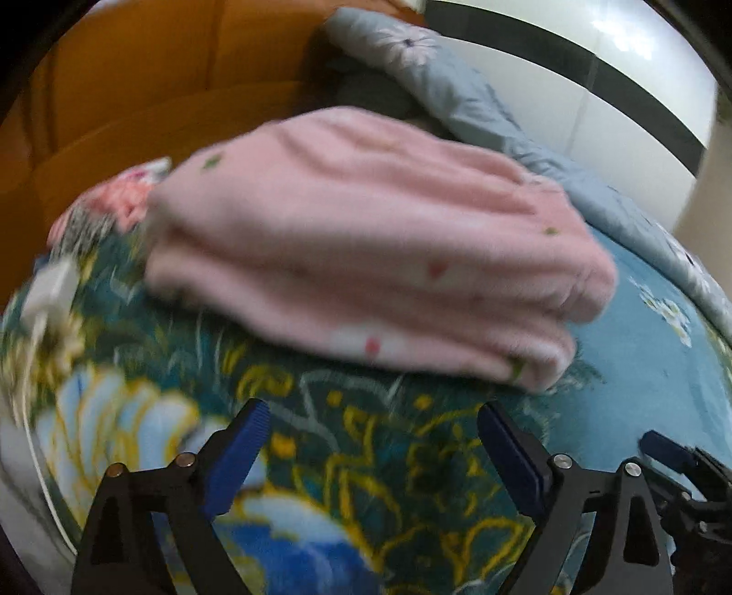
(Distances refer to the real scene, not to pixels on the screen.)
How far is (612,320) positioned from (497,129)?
0.414 meters

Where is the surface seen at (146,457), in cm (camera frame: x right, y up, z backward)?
(-10.0, -6.0, -8.5)

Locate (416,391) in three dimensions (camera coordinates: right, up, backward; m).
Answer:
(0.024, -0.036, -0.142)

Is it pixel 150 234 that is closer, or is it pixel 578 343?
pixel 150 234

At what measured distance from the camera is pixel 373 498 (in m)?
0.101

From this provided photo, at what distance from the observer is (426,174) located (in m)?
0.170

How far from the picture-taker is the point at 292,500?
0.094 meters

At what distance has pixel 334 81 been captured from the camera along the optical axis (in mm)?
489

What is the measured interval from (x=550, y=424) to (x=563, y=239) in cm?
10.6

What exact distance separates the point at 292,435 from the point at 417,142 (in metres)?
0.257

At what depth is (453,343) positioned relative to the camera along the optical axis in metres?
0.137

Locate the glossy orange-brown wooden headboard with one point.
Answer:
(137,92)

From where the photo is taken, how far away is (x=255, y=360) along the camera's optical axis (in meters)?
0.136

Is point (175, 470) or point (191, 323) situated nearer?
point (175, 470)

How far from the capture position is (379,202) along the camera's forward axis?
0.366 ft

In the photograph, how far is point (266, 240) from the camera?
0.366 ft

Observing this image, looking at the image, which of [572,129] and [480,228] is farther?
[572,129]

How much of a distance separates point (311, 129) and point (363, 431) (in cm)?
22.4
